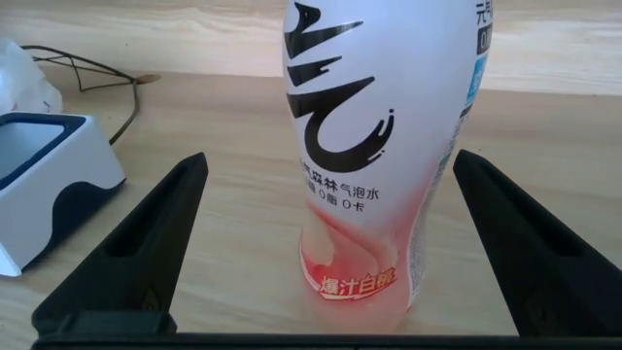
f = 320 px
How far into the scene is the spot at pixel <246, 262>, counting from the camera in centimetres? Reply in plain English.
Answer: 20.8cm.
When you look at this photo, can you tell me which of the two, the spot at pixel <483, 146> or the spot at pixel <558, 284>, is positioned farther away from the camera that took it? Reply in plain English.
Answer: The spot at pixel <483, 146> is deeper.
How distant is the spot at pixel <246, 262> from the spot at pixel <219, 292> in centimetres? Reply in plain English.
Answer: They're about 2.5cm apart.
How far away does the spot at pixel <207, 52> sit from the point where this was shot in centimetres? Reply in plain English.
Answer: The camera is 48.6cm from the spot at pixel <207, 52>.
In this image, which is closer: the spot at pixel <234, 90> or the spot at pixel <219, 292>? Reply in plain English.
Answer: The spot at pixel <219, 292> sits closer.
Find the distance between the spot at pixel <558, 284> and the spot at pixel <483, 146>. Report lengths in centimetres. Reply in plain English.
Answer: About 25.9cm.
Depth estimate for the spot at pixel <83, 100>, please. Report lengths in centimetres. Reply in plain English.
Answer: I'd say 45.1cm.
